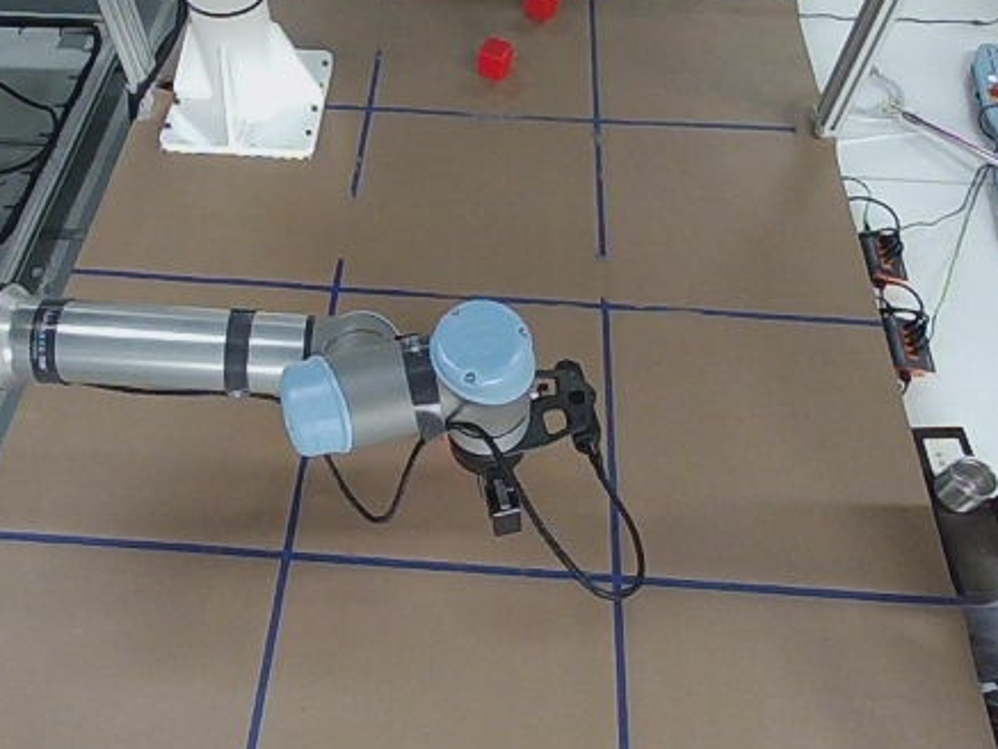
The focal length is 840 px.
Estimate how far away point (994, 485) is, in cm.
107.5
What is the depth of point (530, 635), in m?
0.97
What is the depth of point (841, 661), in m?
0.95
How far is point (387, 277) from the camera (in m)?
1.27
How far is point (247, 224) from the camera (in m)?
1.33
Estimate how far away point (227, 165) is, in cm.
140.5
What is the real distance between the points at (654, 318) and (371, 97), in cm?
64.9
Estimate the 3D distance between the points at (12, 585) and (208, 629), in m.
0.25
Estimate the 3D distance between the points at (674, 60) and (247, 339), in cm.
113.4
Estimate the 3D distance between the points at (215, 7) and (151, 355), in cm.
73.1
